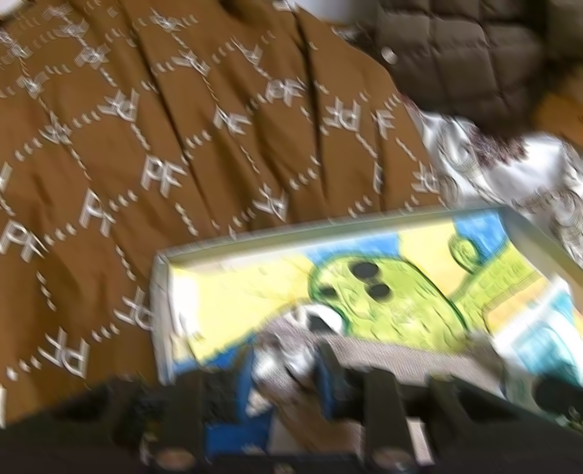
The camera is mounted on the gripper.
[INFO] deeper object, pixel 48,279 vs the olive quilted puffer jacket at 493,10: the olive quilted puffer jacket at 493,10
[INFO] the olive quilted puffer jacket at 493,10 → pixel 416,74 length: 18.3 cm
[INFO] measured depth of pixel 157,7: 34.1 cm
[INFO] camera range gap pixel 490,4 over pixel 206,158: 15.0 cm
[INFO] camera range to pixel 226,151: 29.7 cm
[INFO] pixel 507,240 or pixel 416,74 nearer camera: pixel 507,240
